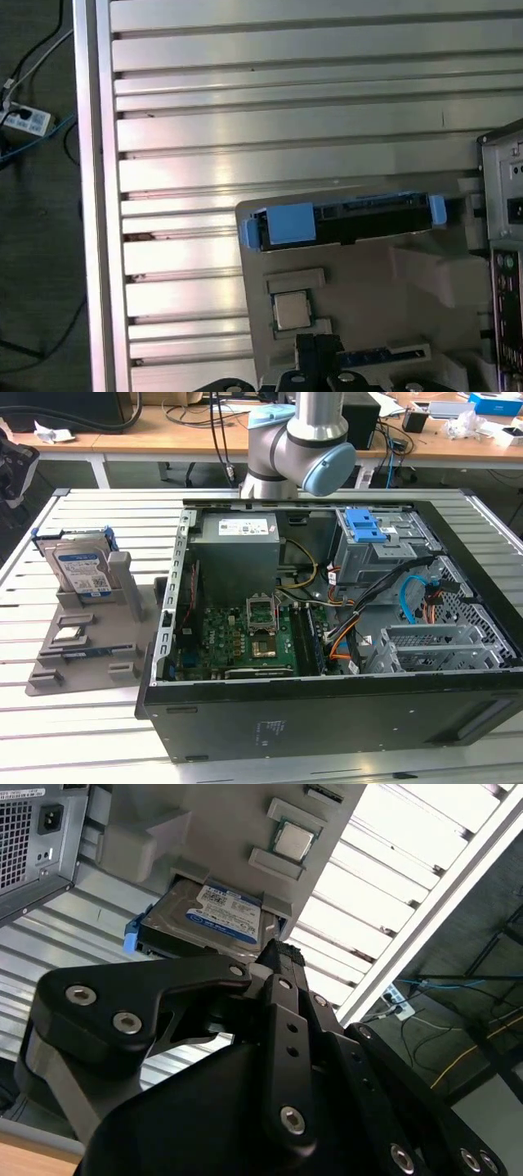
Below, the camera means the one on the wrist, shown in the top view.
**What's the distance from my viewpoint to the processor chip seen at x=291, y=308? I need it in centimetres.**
~35.8 centimetres

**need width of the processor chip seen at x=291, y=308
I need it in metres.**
~0.033 metres

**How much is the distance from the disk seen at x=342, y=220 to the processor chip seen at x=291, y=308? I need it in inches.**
~6.4 inches

